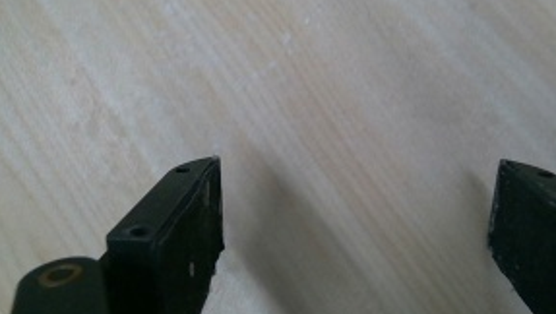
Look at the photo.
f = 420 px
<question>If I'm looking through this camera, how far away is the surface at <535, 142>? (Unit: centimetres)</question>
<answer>10.6</answer>
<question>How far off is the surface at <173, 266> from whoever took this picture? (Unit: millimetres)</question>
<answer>71</answer>
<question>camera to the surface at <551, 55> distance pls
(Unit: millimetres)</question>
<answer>107</answer>
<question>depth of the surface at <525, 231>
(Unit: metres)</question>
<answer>0.077</answer>
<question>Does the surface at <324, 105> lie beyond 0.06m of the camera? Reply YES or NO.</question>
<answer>YES</answer>
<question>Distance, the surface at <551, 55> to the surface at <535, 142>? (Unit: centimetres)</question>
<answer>2.4</answer>
